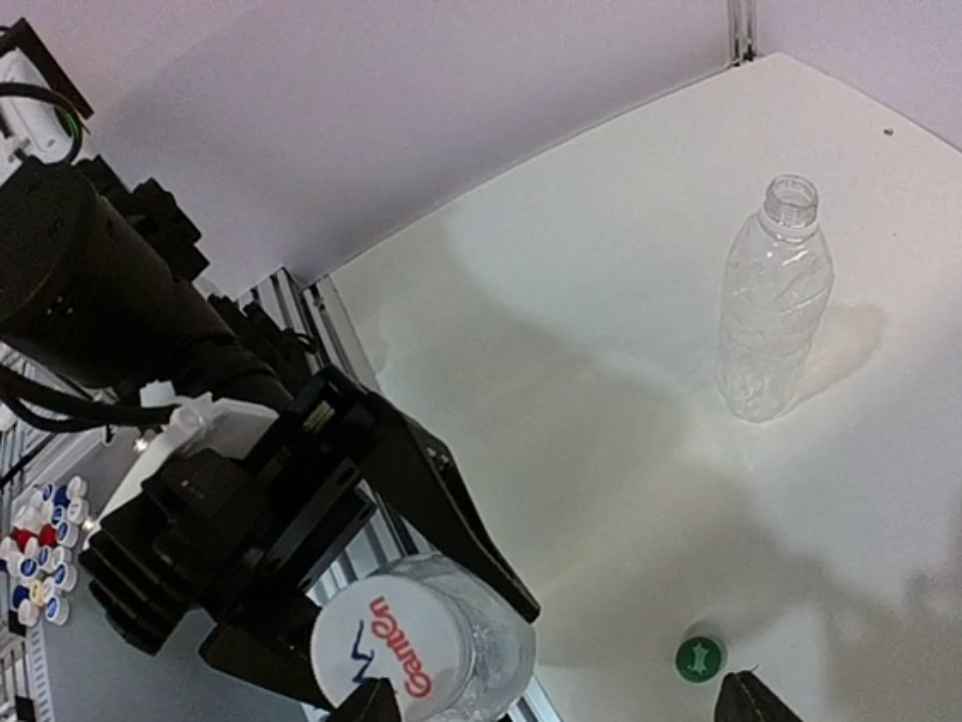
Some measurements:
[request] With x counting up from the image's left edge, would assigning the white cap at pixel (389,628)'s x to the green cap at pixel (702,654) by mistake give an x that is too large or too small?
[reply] too small
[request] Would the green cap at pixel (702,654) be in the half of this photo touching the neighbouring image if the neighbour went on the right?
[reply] yes
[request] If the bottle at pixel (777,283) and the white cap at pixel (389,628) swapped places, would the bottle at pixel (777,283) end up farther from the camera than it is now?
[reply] no
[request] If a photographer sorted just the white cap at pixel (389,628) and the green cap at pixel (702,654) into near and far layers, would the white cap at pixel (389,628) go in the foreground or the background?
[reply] the foreground
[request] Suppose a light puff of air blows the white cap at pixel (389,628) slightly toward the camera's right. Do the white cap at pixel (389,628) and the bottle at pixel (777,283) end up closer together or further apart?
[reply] closer together
